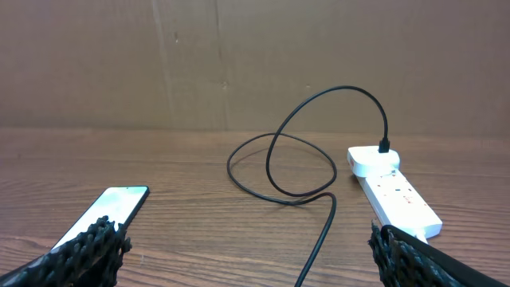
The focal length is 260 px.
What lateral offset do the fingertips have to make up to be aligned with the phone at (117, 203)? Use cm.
left by 20.8 cm
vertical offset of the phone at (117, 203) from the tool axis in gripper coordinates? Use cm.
down by 17.7 cm
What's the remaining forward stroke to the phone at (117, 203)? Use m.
0.245 m
